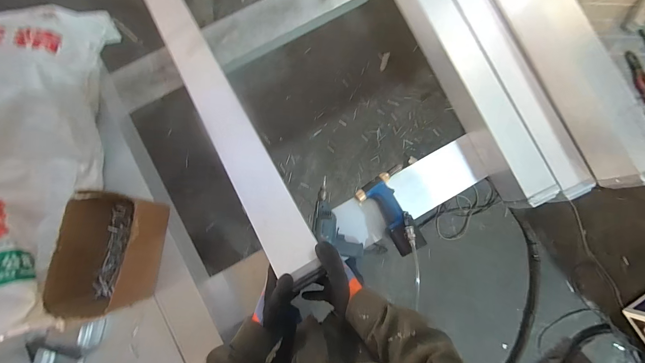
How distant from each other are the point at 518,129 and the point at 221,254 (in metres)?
1.333

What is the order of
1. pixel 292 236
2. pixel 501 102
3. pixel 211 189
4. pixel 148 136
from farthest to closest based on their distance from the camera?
pixel 211 189 → pixel 148 136 → pixel 501 102 → pixel 292 236

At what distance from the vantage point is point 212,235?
137.7 centimetres

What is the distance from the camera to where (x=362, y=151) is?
1463 mm

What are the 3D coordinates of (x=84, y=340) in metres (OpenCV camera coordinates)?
(-0.534, 0.356, 0.615)

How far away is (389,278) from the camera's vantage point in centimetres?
138.3

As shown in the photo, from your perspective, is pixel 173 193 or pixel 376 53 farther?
pixel 376 53

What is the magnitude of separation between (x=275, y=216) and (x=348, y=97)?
1.097 meters

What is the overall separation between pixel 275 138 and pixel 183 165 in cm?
48.4

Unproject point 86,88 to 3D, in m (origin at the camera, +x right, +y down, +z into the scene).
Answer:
(-0.562, -0.220, 0.654)

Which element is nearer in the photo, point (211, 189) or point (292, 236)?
point (292, 236)

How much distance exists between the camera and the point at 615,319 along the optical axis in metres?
1.354

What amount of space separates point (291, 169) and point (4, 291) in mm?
1086

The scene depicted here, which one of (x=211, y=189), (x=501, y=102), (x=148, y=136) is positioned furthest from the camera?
(x=211, y=189)

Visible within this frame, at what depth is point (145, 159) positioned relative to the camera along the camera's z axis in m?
0.792

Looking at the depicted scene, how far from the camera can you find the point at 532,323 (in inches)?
53.94

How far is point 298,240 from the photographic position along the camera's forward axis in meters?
0.549

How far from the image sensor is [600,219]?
149.3cm

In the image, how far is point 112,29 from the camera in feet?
2.371

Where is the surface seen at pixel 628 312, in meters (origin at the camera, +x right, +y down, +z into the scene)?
(1.494, 0.638, 1.341)

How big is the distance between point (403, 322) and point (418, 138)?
47.19 inches

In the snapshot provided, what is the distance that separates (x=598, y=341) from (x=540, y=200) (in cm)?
124.2

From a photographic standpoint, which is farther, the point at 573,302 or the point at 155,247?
the point at 573,302
